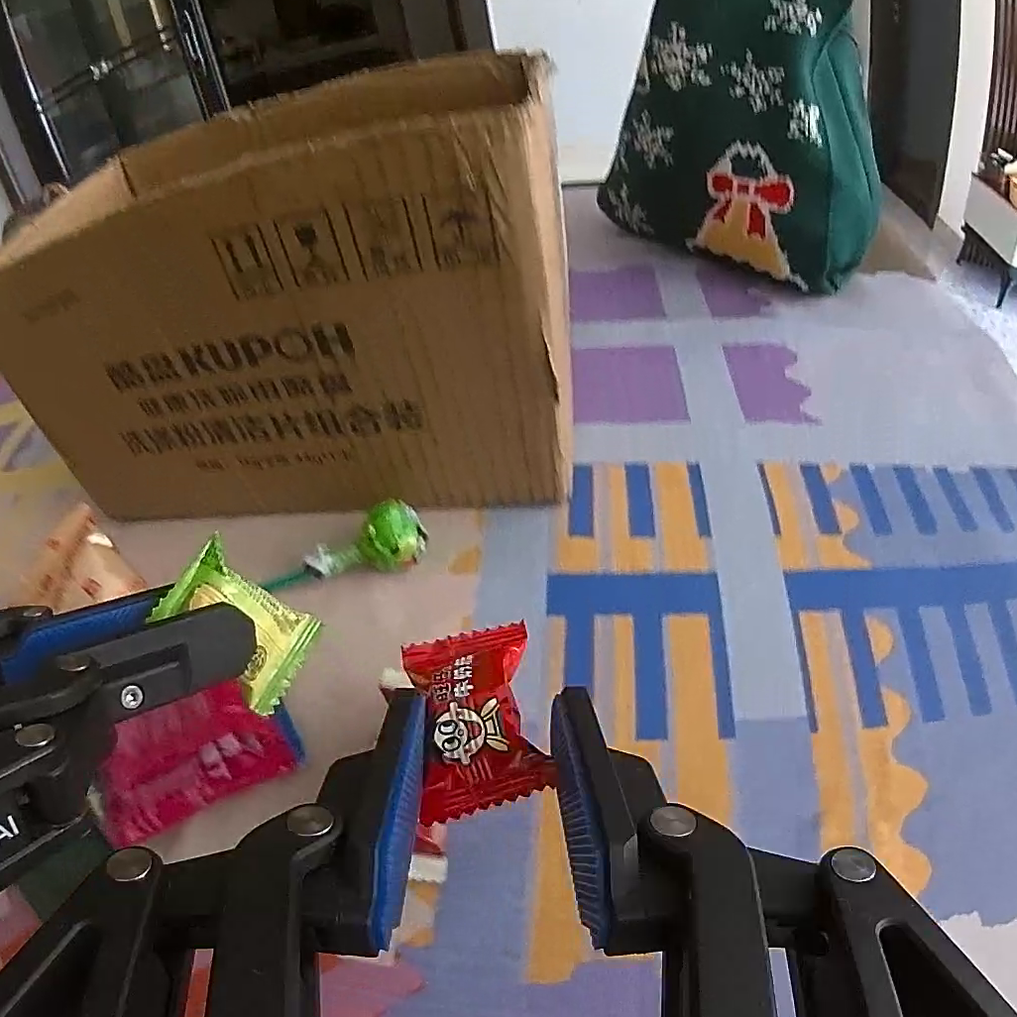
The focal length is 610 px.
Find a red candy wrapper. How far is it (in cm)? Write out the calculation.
Location: (481, 732)
Edge pixels: (455, 636), (490, 806)
Size in the image = √((490 - 455)² + (806 - 636)²) = 174 px
Physical size ≈ 3.6 cm
Depth = focal length × physical size / size in the image = 610 × 3.6 / 174 = 12.6 cm
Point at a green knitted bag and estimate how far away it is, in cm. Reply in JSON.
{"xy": [748, 97], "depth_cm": 24.1}
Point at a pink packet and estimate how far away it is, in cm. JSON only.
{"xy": [198, 756], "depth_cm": 17.6}
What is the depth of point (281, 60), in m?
2.460
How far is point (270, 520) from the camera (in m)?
0.256
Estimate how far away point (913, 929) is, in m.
0.048
